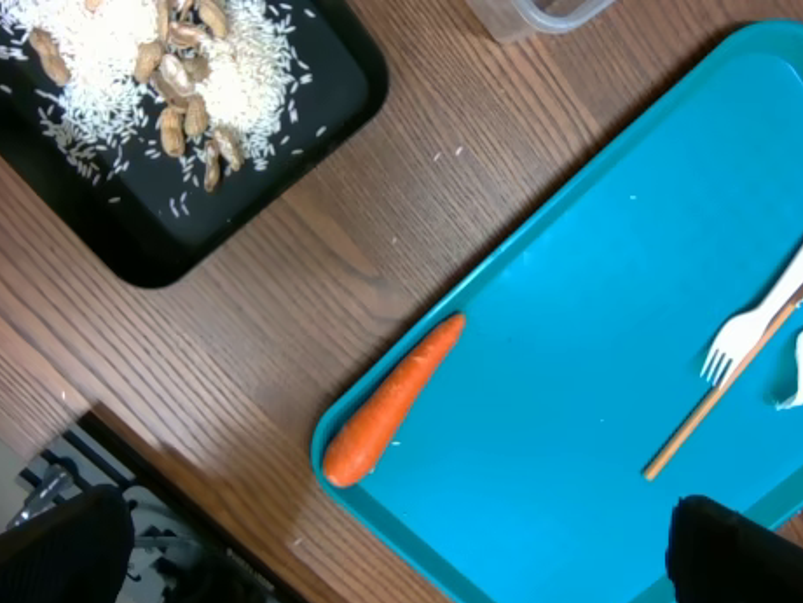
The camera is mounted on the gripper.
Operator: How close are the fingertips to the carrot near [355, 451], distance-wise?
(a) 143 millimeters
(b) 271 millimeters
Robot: (b) 271 millimeters
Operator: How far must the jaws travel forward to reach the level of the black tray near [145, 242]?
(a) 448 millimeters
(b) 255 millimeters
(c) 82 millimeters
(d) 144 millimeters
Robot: (b) 255 millimeters
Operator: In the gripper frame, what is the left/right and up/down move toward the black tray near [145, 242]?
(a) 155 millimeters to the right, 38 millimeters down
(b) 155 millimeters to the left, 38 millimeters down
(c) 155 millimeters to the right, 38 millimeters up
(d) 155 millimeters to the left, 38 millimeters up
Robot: (b) 155 millimeters to the left, 38 millimeters down
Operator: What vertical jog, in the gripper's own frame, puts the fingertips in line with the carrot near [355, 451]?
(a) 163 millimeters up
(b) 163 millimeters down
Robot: (b) 163 millimeters down
